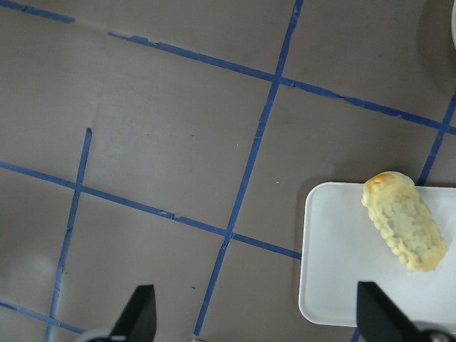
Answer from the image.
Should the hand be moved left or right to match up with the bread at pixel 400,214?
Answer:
right
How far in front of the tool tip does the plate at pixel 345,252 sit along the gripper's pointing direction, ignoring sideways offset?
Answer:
roughly 32.0 centimeters
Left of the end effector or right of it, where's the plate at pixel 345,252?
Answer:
right
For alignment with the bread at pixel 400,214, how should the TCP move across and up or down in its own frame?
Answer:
20.6 centimeters right, then 2.7 centimeters down
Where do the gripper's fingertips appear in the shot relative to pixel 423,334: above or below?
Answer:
above
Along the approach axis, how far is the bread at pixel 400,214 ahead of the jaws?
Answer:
roughly 26.3 centimeters
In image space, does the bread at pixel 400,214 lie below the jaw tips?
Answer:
no
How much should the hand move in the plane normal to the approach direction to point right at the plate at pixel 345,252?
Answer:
15.8 centimeters right, then 9.8 centimeters down
